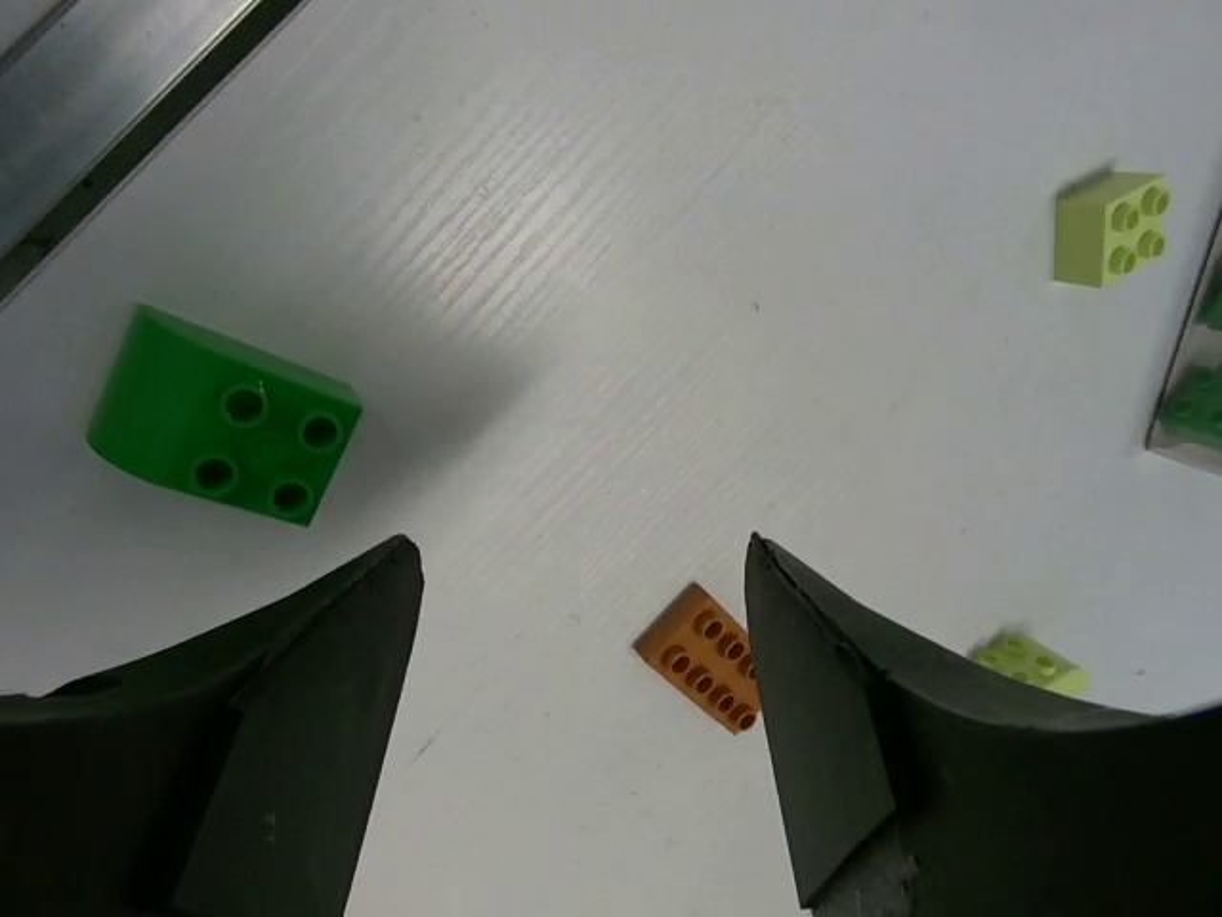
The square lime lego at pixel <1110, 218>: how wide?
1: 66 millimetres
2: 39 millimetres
2
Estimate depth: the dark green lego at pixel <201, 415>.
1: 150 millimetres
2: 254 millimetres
1
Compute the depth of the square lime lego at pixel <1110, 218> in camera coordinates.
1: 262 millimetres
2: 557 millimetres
1
